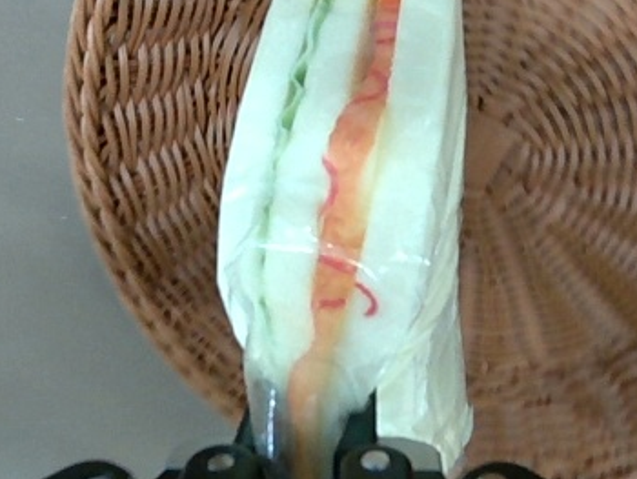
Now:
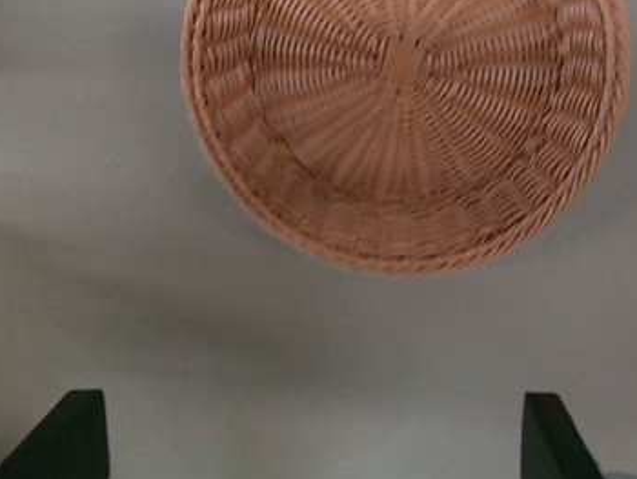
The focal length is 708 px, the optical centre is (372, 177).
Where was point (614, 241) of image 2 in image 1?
out of view
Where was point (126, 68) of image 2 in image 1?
[11, 44]
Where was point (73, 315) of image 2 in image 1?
out of view
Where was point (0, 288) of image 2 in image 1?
out of view
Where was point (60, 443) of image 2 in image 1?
on the gripper
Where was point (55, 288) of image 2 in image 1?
out of view
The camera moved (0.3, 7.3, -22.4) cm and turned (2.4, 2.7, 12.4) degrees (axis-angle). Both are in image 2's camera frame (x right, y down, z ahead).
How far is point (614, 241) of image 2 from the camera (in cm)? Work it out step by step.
Same point in image 1: out of view, so can't triangulate
Depth by eye ~ 55.2 cm
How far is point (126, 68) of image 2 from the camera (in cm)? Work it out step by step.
Same point in image 1: (11, 44)
Lens distortion: small
With the camera's turn undone = (11, 44) rotated by (-2.4, -2.7, -12.4) degrees = (-48, 157)
Disparity in x = -48 - 126 = -174 px
Pixels from centre = -48 - 372 = -420 px
Depth = (focal length * move right - pixels from centre * move ahead) / disparity = (708 * 0.3 - (-420) * (-22.4)) / (-174) = (212.4 - 9408) / (-174) = -9195.6 / (-174) = 52.8 cm
